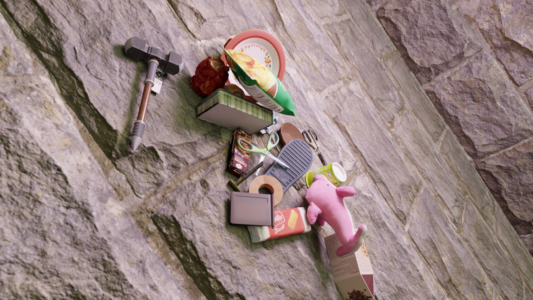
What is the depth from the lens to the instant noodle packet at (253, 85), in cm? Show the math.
Edge pixels: (219, 44), (290, 115)
Real size parallel to the image plane: about 28.8 cm
Apparent size = sqrt((290 - 219)^2 + (115 - 44)^2) = 100 px
Focal length: about 380 px
Depth = focal length * real size / apparent size = 380 * 28.8 / 100 = 109.4 cm
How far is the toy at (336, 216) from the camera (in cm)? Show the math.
Edge pixels: (321, 174), (346, 254)
Real size parallel to the image plane: about 25.0 cm
Apparent size = sqrt((346 - 321)^2 + (254 - 174)^2) = 84 px
Depth = focal length * real size / apparent size = 380 * 25.0 / 84 = 113.1 cm
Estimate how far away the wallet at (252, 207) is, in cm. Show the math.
Edge pixels: (230, 209), (274, 209)
Real size parallel to the image plane: about 11.3 cm
Apparent size = 274 - 230 = 44 px
Depth = focal length * real size / apparent size = 380 * 11.3 / 44 = 97.6 cm
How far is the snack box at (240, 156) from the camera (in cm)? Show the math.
Edge pixels: (242, 130), (235, 176)
Real size parallel to the image plane: about 13.2 cm
Apparent size = sqrt((242 - 235)^2 + (176 - 130)^2) = 47 px
Depth = focal length * real size / apparent size = 380 * 13.2 / 47 = 106.7 cm
